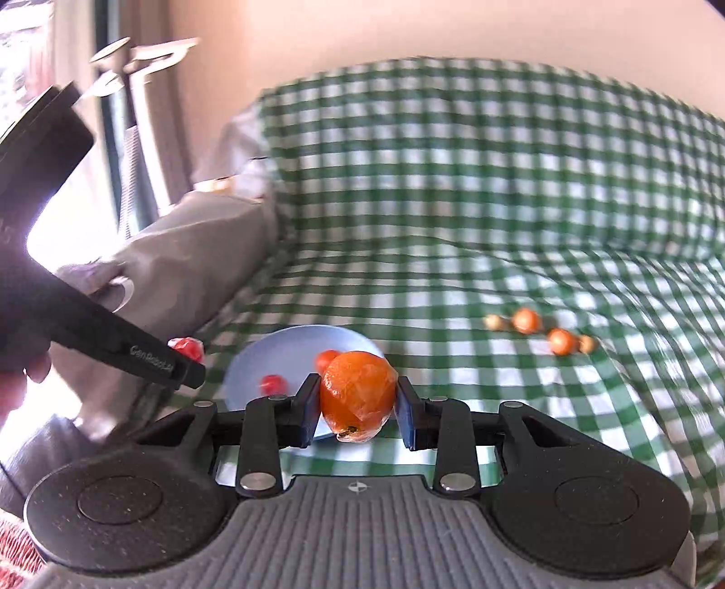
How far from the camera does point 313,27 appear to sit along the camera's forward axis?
71.6 centimetres

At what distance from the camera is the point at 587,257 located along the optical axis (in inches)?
23.88

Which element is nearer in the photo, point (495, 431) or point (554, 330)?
point (495, 431)

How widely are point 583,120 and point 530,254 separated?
34.3cm

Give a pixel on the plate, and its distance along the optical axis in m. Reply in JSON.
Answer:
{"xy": [254, 363], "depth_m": 0.434}

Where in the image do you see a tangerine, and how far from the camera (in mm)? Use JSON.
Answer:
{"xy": [358, 397], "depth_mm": 123}

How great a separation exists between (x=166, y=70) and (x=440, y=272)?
3.577 ft

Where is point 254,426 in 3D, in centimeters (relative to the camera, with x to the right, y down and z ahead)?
(-2.7, 3.1, 8.0)

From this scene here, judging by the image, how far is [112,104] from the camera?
0.674 meters

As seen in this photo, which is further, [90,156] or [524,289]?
[90,156]

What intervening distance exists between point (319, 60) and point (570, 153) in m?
0.698

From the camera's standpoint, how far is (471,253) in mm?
661

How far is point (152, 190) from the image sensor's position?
840 millimetres

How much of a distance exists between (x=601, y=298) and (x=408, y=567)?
2.040 feet

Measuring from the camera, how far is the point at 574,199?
602 mm

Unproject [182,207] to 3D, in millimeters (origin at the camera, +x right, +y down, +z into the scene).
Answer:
(-344, -188, 578)

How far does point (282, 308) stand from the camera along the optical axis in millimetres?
572

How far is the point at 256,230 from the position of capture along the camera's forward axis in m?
0.626

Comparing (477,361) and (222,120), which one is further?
(222,120)
